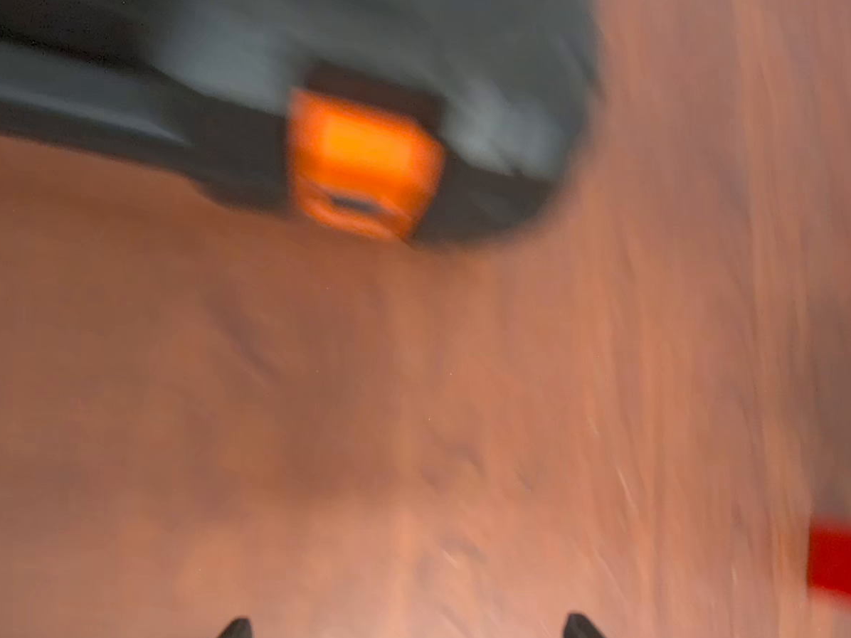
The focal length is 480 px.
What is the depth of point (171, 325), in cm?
17.7
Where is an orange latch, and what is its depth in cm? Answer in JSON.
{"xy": [368, 158], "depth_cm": 14.2}
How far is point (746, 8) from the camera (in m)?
0.278
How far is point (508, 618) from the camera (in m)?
0.189
